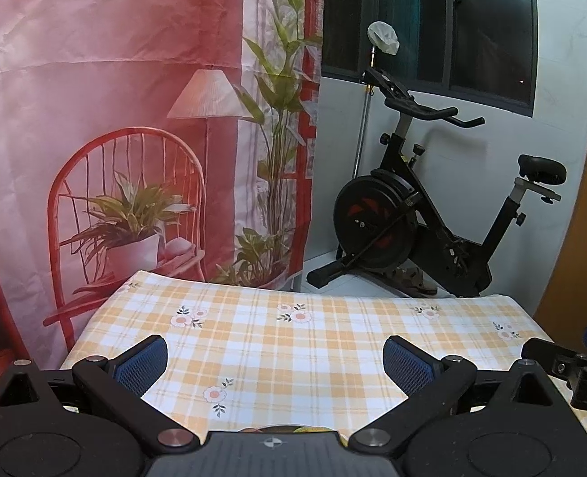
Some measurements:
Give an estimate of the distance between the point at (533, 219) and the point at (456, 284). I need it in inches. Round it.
About 19 in, straight-line.
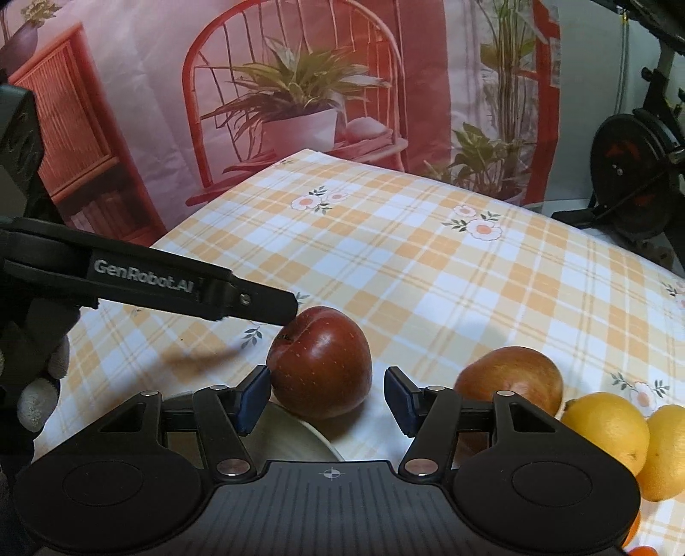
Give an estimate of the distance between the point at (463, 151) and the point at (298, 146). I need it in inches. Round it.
About 15 in, straight-line.
